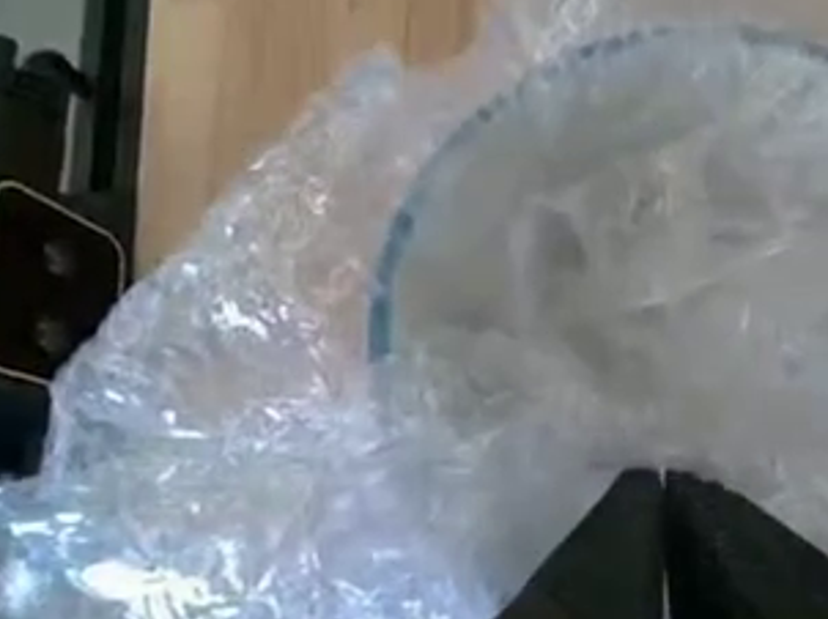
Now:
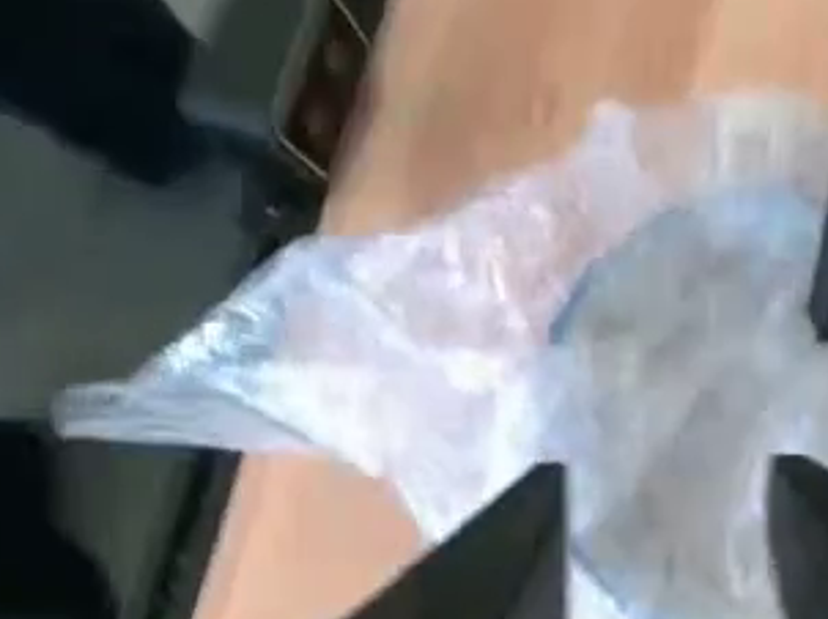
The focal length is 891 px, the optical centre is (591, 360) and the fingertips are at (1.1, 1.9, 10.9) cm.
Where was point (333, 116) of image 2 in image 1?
[76, 323]
